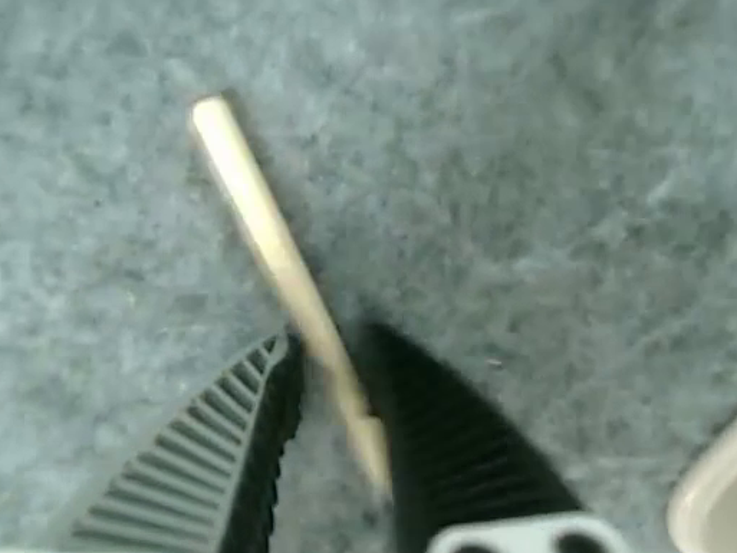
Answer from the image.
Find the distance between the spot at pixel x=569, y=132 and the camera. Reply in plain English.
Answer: The distance from the camera to the spot at pixel x=569, y=132 comes out to 4.4 inches.
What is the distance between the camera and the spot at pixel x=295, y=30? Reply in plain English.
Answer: The spot at pixel x=295, y=30 lies at roughly 3.9 inches from the camera.
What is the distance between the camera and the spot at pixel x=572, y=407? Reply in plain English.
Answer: Judging by eye, the spot at pixel x=572, y=407 is 5.1 inches from the camera.
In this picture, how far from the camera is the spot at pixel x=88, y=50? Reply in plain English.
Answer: The depth of the spot at pixel x=88, y=50 is 3.8 inches.
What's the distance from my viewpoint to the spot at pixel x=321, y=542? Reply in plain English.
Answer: The distance between the lens and the spot at pixel x=321, y=542 is 5.1 inches.
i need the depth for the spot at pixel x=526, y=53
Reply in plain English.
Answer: The camera is separated from the spot at pixel x=526, y=53 by 4.2 inches.
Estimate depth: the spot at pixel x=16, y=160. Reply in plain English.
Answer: The camera is separated from the spot at pixel x=16, y=160 by 4.0 inches.
